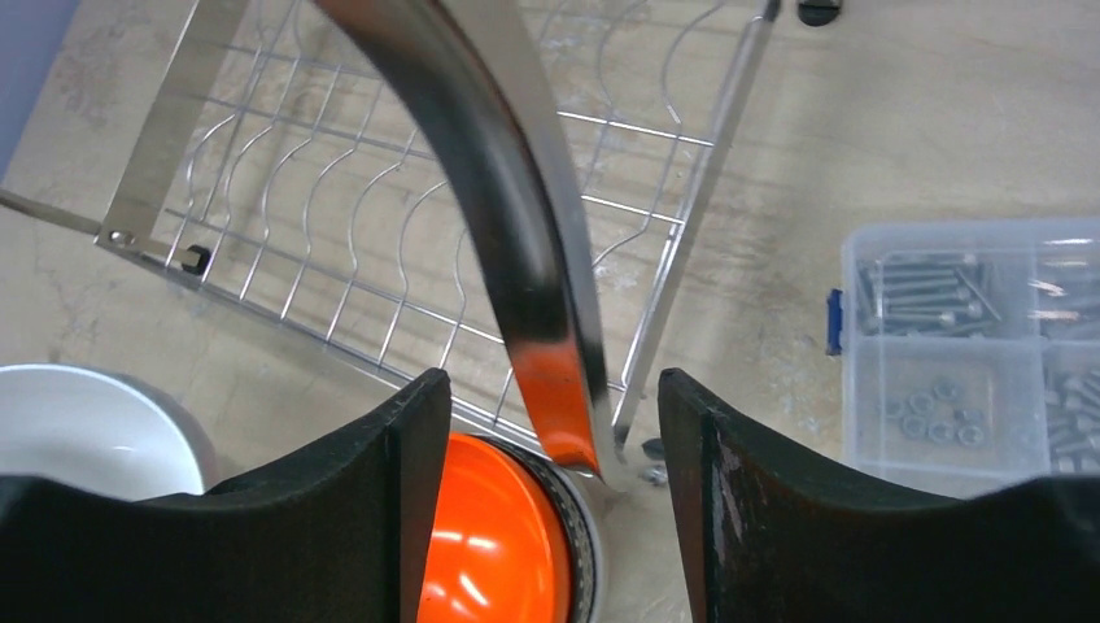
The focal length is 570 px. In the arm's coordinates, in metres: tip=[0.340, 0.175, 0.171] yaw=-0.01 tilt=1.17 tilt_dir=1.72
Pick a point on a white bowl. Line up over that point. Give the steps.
White bowl: at (97, 434)
Going straight down, the gripper lands at: (668, 419)
Error right in the image ≈ -0.207 m
Error up in the image ≈ -0.011 m
Image right, in the arm's axes = (cos(yaw), sin(yaw)) = (cos(-0.01), sin(-0.01)) = (1.000, -0.010)
Image up, in the arm's axes = (-sin(yaw), cos(yaw)) = (0.010, 1.000)
Move = error right × image right + error up × image up = -0.207 × (1.000, -0.010) + (-0.011) × (0.010, 1.000) = (-0.207, -0.009) m
Goal = tip + move = (0.340, 0.175) + (-0.207, -0.009) = (0.133, 0.166) m
Distance to move = √((-0.207)² + (-0.009)²) = 0.207 m
Lined up already (within 0.02 m)? 0.207 ≥ 0.02, so no
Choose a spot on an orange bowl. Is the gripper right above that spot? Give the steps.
Orange bowl: at (498, 574)
Going straight down, the gripper lands at: (668, 419)
Error right in the image ≈ -0.054 m
Error up in the image ≈ -0.065 m
Image right, in the arm's axes = (cos(yaw), sin(yaw)) = (cos(-0.01), sin(-0.01)) = (1.000, -0.010)
Image up, in the arm's axes = (-sin(yaw), cos(yaw)) = (0.010, 1.000)
Move = error right × image right + error up × image up = -0.054 × (1.000, -0.010) + (-0.065) × (0.010, 1.000) = (-0.055, -0.064) m
Goal = tip + move = (0.340, 0.175) + (-0.055, -0.064) = (0.285, 0.111) m
Distance to move = √((-0.055)² + (-0.064)²) = 0.084 m
Lined up (within 0.02 m)? 0.084 ≥ 0.02, so no
